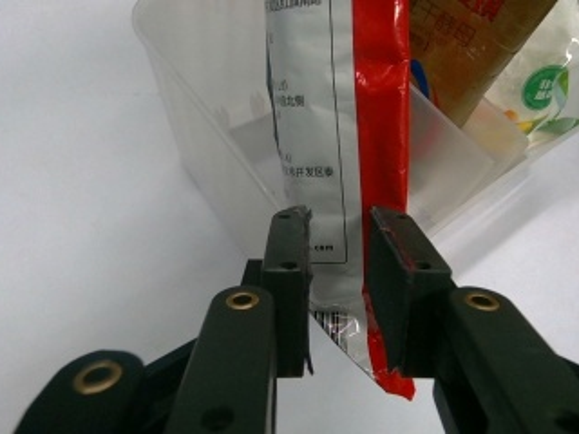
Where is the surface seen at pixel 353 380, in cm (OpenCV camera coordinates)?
(3.1, 8.0, 18.9)

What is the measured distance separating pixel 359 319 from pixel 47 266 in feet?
0.516

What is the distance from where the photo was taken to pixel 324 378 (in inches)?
7.39

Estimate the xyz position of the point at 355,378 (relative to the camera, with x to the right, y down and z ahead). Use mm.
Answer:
(32, 79, 190)

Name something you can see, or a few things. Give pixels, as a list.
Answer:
- clear plastic bin [216,170]

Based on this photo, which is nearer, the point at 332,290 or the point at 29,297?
the point at 332,290

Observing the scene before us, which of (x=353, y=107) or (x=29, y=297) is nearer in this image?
(x=353, y=107)

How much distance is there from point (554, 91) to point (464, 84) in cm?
6.0

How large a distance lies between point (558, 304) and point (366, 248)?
0.182 metres

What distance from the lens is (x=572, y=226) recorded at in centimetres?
25.3

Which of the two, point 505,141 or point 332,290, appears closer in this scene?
point 332,290

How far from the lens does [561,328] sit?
8.53 inches

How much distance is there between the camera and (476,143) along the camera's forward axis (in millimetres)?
208

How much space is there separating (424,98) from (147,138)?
15.9 cm

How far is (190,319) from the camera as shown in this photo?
0.191 metres

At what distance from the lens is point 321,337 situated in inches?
7.76

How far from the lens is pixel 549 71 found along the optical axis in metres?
0.195

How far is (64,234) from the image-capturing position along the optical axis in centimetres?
20.3
